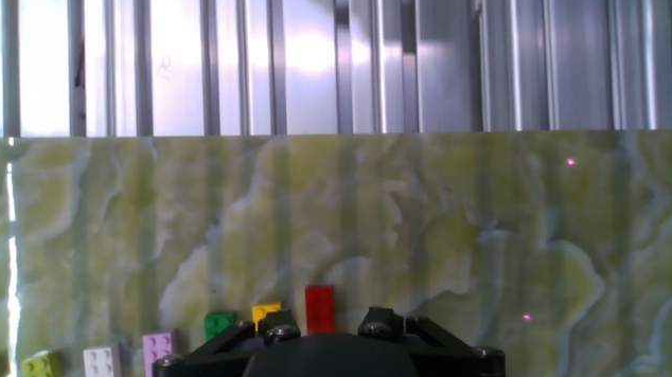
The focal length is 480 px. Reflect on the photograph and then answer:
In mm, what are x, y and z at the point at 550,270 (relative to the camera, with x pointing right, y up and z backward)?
(126, -48, -282)

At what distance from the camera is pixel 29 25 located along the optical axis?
28.8 cm

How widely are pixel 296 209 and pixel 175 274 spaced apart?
8.1cm

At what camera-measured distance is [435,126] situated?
285mm

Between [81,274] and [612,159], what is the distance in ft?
1.047

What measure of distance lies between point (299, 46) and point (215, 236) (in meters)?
0.124

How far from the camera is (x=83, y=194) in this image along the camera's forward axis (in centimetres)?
28.4

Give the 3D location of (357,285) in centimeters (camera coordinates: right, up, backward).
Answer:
(1.3, -5.7, -28.3)

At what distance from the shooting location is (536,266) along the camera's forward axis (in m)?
0.282

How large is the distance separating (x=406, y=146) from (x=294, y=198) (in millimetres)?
73

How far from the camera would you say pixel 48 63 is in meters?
0.287

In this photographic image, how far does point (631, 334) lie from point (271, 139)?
0.240 metres

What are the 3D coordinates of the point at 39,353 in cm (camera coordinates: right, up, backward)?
(-17.4, -9.7, -28.3)

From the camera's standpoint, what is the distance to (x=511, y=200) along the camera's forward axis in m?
0.282

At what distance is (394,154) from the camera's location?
0.929ft

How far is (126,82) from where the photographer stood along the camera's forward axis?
0.940ft

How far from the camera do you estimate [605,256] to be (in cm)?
28.1

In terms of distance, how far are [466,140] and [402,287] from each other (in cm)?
9.5
